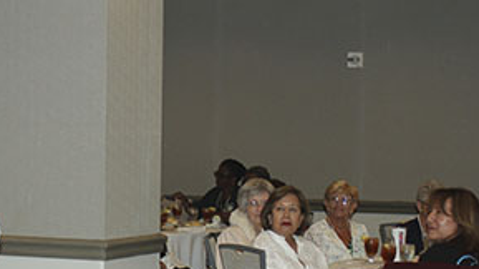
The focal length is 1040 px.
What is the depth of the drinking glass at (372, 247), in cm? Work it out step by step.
Edges: (371, 236), (371, 262)
True size ≈ 13.5 cm
Apparent size = 262 - 236 = 26 px
Depth = focal length × true size / apparent size = 1040 × 13.5 / 26 = 540.0 cm
